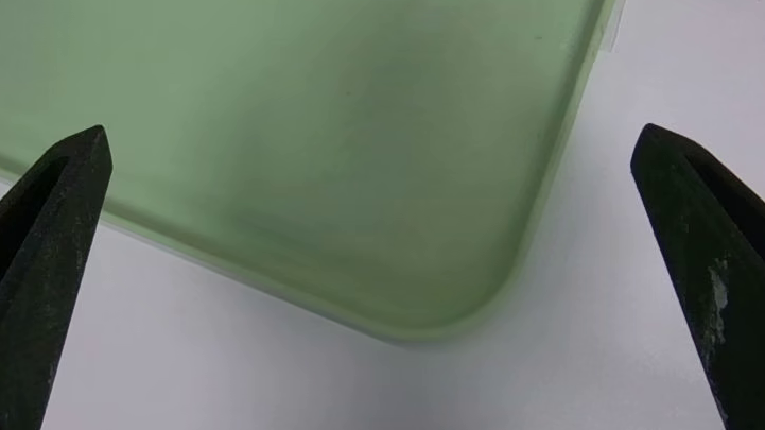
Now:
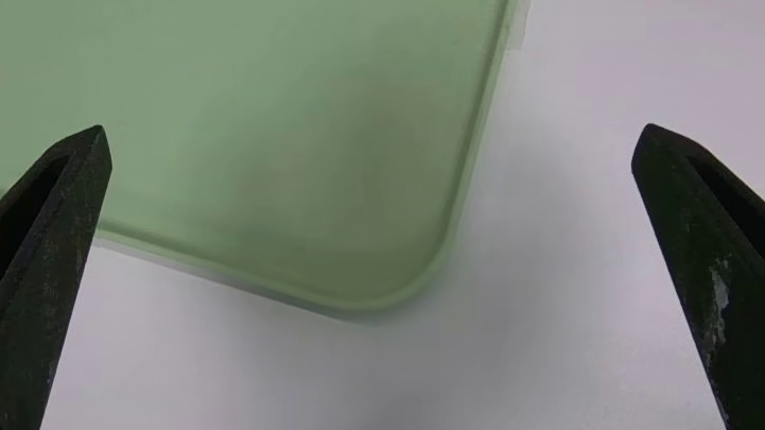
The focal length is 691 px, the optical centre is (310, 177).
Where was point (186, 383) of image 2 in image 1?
[214, 395]
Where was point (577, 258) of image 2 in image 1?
[660, 299]
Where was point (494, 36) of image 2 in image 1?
[583, 33]
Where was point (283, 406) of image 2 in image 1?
out of view
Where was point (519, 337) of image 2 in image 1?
[586, 381]
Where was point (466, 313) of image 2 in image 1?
[528, 349]
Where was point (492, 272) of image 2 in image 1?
[561, 305]
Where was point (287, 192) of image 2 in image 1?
[334, 194]
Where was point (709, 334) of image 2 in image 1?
on the gripper
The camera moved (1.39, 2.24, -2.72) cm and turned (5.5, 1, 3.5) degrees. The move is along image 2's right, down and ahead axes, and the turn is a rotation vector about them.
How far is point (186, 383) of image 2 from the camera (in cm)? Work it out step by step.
Same point in image 1: (214, 395)
Lens distortion: small
With the camera's turn undone = (214, 395) rotated by (-5.5, -1, -3.5) degrees = (214, 477)
Disparity in y = 477 - 383 = 94 px
Pixels from centre = 477 - 177 = 300 px
Depth = (focal length * move down - pixels from centre * move ahead) / disparity = (691 * 2.24 - 300 * (-2.72)) / 94 = (1547.84 - (-816)) / 94 = 2363.84 / 94 = 25.1 cm
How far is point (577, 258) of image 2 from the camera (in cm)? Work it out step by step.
Same point in image 1: (660, 299)
Lens distortion: small
With the camera's turn undone = (660, 299) rotated by (-5.5, -1, -3.5) degrees = (661, 346)
Disparity in y = 346 - 258 = 88 px
Pixels from centre = 346 - 177 = 169 px
Depth = (focal length * move down - pixels from centre * move ahead) / disparity = (691 * 2.24 - 169 * (-2.72)) / 88 = (1547.84 - (-459.68)) / 88 = 2007.52 / 88 = 22.8 cm
